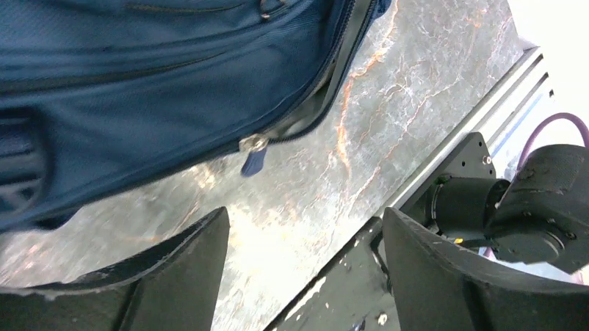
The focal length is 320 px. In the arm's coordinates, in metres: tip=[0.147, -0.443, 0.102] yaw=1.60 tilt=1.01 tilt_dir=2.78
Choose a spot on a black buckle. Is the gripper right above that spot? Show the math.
Black buckle: pixel (20, 161)
Where the gripper would land: (240, 205)
Error right in the picture ≈ -0.108 m
Error up in the picture ≈ 0.025 m
Picture right, in the arm's axes = (cos(yaw), sin(yaw)) = (cos(1.60), sin(1.60)) = (-0.029, 1.000)
Picture up, in the arm's axes = (-sin(yaw), cos(yaw)) = (-1.000, -0.029)
Move = error right * picture right + error up * picture up = -0.108 * (-0.029, 1.000) + 0.025 * (-1.000, -0.029) = (-0.022, -0.109) m
New position = tip + move = (0.147, -0.443) + (-0.022, -0.109) = (0.125, -0.552) m
Distance to move = sqrt((-0.022)^2 + (-0.109)^2) = 0.111 m
Lined up (within 0.02 m)? 0.111 >= 0.02, so no
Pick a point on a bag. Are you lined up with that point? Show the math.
Bag: pixel (148, 86)
Where the gripper would land: (240, 205)
Error right in the picture ≈ -0.064 m
Error up in the picture ≈ 0.061 m
Picture right, in the arm's axes = (cos(yaw), sin(yaw)) = (cos(1.60), sin(1.60)) = (-0.029, 1.000)
Picture up, in the arm's axes = (-sin(yaw), cos(yaw)) = (-1.000, -0.029)
Move = error right * picture right + error up * picture up = -0.064 * (-0.029, 1.000) + 0.061 * (-1.000, -0.029) = (-0.059, -0.066) m
New position = tip + move = (0.147, -0.443) + (-0.059, -0.066) = (0.088, -0.509) m
Distance to move = sqrt((-0.059)^2 + (-0.066)^2) = 0.089 m
Lined up (within 0.02 m)? 0.089 >= 0.02, so no
